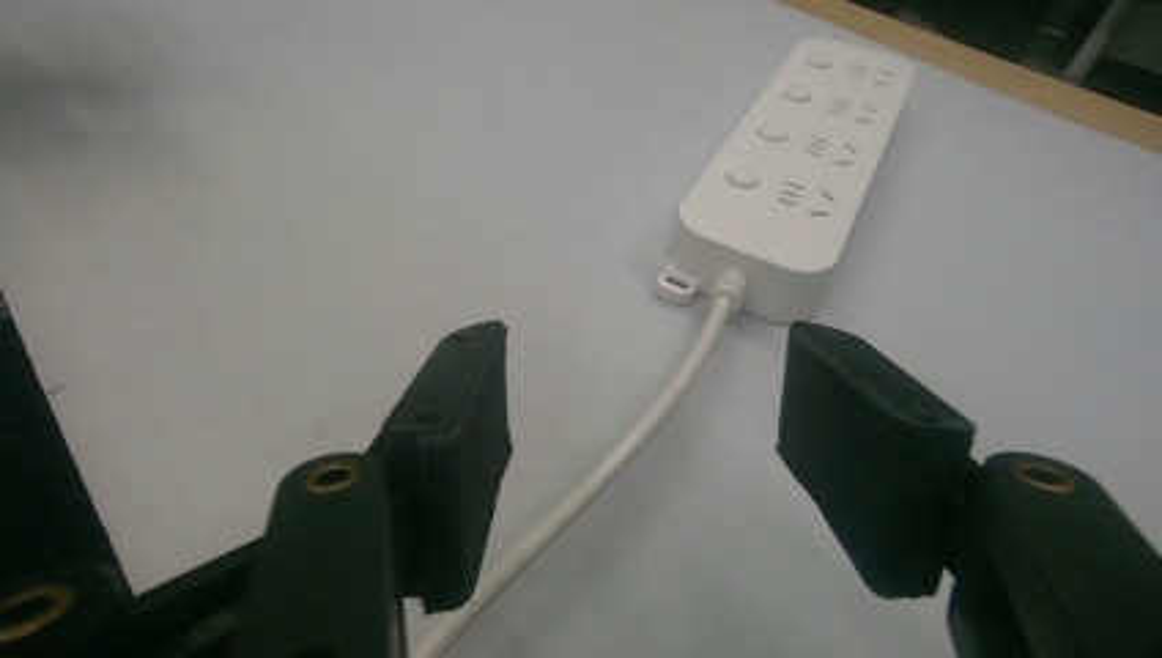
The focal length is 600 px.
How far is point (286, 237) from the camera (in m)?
0.273
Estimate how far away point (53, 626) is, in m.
0.053
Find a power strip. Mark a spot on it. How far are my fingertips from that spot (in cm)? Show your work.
Where the fingertips would meet: at (626, 374), depth ≈ 11.2 cm
Power strip: at (768, 209), depth ≈ 24.3 cm
Forward = object depth - fingertip depth = 24.3 - 11.2 = 13.1 cm
Right of the fingertips ≈ 6.9 cm
Down from the fingertips ≈ -5.8 cm
Distance = √(forward² + right² + down²) = √(13.1² + 6.9² + (-5.8)²) = 15.9 cm
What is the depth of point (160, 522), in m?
0.188
